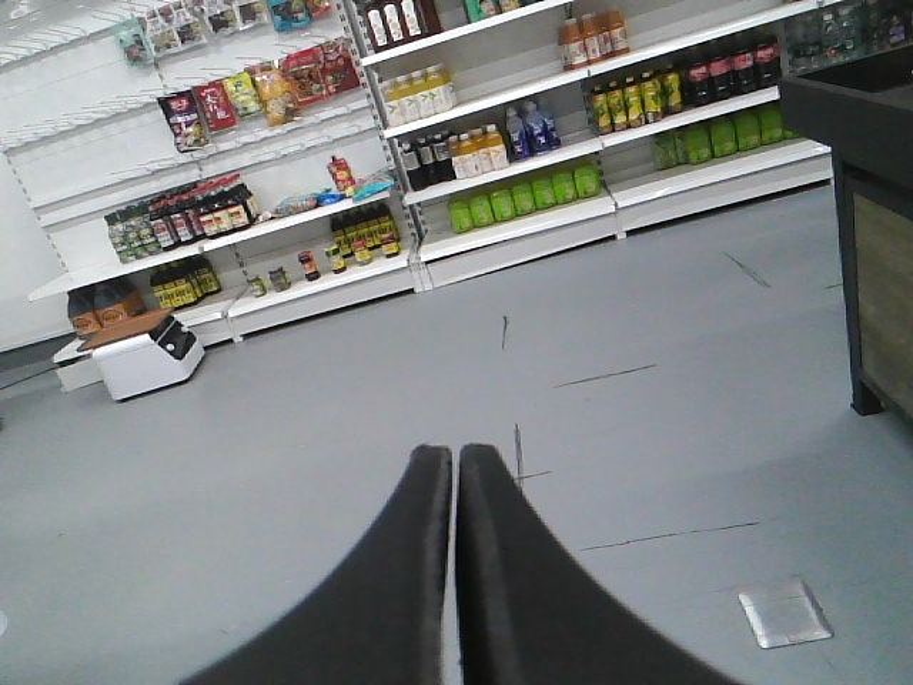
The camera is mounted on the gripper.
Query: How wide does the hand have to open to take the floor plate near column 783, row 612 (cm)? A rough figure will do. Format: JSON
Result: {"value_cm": 12}
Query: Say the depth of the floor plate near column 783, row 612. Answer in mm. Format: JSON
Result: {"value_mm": 1180}
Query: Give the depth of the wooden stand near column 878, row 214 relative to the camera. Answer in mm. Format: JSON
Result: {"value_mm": 1279}
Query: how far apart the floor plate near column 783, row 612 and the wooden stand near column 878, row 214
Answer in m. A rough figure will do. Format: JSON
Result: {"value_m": 0.72}
